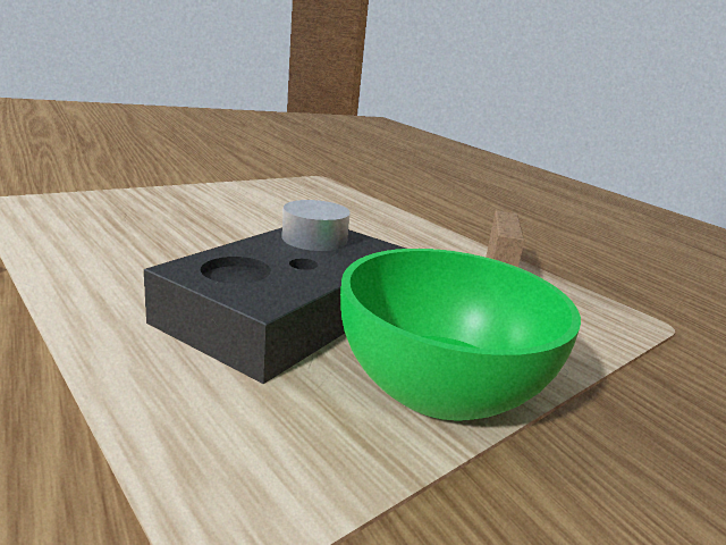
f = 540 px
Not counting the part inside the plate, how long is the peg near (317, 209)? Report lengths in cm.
1.8
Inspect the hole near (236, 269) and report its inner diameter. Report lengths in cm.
3.2
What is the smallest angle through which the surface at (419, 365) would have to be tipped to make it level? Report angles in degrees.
83
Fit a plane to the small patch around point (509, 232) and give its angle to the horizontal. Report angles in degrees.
2
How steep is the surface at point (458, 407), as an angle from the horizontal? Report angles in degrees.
60
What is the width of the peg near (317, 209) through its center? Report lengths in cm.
3.7
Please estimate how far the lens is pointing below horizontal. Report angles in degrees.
23
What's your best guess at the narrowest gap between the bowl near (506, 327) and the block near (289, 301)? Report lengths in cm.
1.0
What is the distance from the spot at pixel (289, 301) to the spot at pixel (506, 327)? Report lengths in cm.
10.3
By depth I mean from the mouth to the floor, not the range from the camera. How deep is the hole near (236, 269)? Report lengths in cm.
0.5
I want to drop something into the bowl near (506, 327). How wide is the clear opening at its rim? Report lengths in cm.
9.1
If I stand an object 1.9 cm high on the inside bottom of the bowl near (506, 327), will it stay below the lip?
Yes.
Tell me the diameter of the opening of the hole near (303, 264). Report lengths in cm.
1.5
